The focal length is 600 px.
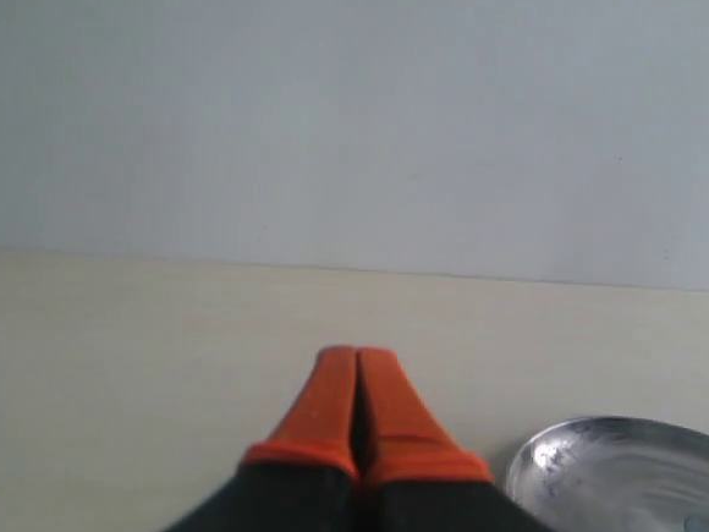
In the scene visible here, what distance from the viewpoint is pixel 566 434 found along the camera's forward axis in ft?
1.49

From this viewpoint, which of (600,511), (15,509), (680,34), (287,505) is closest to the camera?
(287,505)

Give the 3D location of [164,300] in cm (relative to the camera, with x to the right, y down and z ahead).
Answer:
(-18.7, 3.3, 59.8)

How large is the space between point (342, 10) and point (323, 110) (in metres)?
0.10

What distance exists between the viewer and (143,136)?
0.62 m

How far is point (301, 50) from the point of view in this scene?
599 mm

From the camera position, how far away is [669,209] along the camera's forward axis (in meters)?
0.71

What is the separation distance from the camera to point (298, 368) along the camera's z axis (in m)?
0.52

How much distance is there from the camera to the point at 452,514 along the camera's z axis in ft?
0.22

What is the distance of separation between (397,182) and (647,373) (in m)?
0.31

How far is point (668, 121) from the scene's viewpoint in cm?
66.2

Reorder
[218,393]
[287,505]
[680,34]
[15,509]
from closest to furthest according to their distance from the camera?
[287,505] < [15,509] < [218,393] < [680,34]

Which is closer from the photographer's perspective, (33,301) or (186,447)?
(186,447)

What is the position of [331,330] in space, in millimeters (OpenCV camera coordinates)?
(-22, 62, 580)

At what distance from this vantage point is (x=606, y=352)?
598 millimetres

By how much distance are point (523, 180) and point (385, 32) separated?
22.7 centimetres

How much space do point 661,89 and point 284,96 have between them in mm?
405

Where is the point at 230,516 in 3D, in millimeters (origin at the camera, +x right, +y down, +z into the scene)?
(-13, 26, 65)

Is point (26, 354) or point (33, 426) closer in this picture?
point (33, 426)

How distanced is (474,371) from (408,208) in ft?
0.71

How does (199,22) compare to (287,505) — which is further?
(199,22)

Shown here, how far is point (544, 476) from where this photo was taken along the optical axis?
418 mm

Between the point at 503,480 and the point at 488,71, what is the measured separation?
405 millimetres
